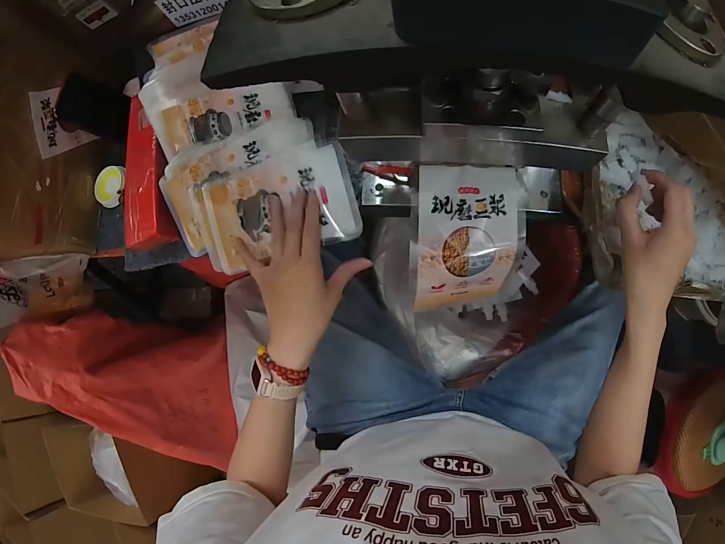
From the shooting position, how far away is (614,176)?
1.009 feet

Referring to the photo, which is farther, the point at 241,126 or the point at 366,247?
the point at 366,247

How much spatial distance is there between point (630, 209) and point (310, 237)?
301 millimetres

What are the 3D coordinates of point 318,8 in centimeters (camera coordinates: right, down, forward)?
(-2.0, -10.5, 11.8)

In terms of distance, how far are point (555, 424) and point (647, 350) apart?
9.52 inches

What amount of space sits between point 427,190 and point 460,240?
0.057 m

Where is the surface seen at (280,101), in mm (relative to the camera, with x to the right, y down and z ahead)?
(-97, -196, 383)

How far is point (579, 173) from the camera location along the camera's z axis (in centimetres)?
34.7

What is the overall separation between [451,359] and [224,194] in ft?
1.281

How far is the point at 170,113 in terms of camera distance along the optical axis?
0.368m

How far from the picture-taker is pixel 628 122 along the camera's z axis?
0.292 m

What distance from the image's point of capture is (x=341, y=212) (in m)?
0.390

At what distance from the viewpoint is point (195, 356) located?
2.552 ft

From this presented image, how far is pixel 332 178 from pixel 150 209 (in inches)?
8.80

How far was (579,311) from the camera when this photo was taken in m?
0.492

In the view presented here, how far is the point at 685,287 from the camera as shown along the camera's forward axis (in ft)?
0.869

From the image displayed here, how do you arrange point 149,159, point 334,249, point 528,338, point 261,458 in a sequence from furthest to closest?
1. point 334,249
2. point 528,338
3. point 149,159
4. point 261,458

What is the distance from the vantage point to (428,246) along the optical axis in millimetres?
334

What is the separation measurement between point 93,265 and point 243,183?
85.1cm

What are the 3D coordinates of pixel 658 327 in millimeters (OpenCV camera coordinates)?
(253, 44, 236)

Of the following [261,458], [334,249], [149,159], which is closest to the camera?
[261,458]

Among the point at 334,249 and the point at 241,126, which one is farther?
the point at 334,249
